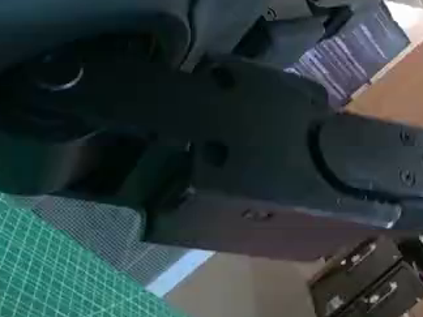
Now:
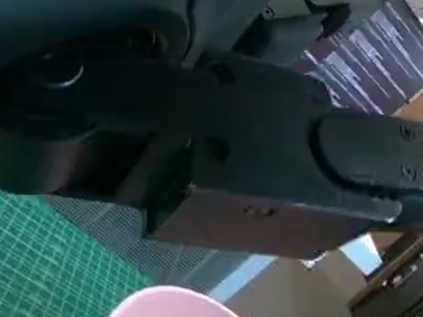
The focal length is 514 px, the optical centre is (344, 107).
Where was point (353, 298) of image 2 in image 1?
[312, 276]
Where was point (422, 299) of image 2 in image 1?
[380, 277]
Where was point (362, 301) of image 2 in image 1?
[321, 280]
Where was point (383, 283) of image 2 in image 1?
[342, 262]
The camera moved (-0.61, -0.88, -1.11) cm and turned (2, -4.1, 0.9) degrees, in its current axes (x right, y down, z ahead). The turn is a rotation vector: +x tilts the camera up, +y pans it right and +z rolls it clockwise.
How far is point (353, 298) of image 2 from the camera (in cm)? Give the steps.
In image 1: (312, 276)
Lens distortion: small
Without the rotation = (312, 276) rotated by (-2, 4.1, -0.9) degrees = (351, 296)
Parallax in x = 351 − 353 = -2 px, too small to triangulate
Depth ≈ 334.6 cm
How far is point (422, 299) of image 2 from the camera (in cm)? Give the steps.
In image 1: (380, 277)
Lens distortion: small
Without the rotation = (380, 277) rotated by (-2, 4.1, -0.9) degrees = (421, 298)
Parallax in x = 421 − 422 = -1 px, too small to triangulate
Depth ≈ 296.9 cm
